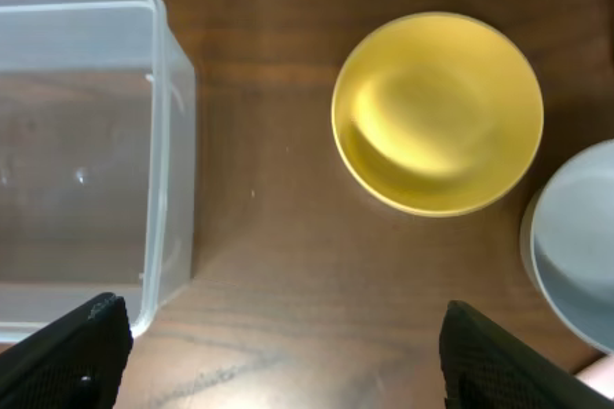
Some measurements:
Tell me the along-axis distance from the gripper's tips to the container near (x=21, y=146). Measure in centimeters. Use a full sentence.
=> The remaining forward travel before the fingers are even with the container near (x=21, y=146) is 23.6 cm.
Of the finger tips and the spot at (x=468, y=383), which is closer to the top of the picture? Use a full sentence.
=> The finger tips are nearer the top of the picture than the spot at (x=468, y=383).
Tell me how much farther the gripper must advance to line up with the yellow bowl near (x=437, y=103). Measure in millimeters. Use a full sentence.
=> The remaining forward travel before the fingers are even with the yellow bowl near (x=437, y=103) is 222 mm.
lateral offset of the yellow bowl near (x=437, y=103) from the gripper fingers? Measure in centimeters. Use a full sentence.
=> With respect to the gripper tips, the lateral displacement of the yellow bowl near (x=437, y=103) is 10.6 cm right.
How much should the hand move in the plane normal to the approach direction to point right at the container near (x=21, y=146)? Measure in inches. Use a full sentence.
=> To center the container near (x=21, y=146) on the tool axis, the gripper moves 7.6 in left and 2.0 in down.
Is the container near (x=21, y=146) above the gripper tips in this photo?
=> Yes.
